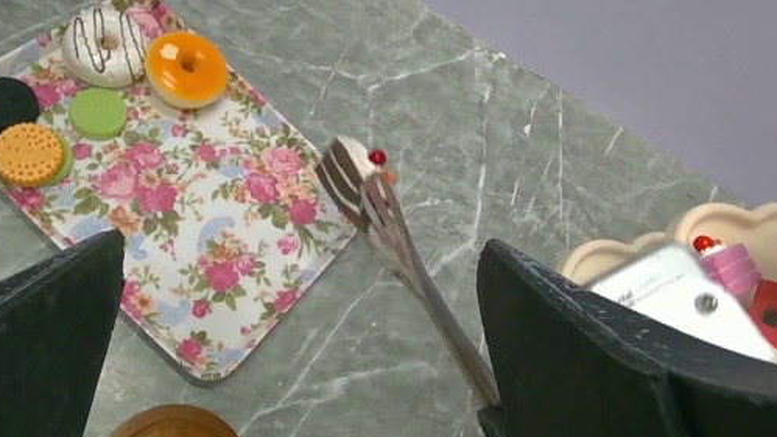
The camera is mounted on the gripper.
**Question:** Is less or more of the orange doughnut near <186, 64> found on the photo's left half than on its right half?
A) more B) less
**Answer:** A) more

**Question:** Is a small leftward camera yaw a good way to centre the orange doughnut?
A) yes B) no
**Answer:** A) yes

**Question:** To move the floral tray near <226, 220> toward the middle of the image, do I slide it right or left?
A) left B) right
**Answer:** B) right

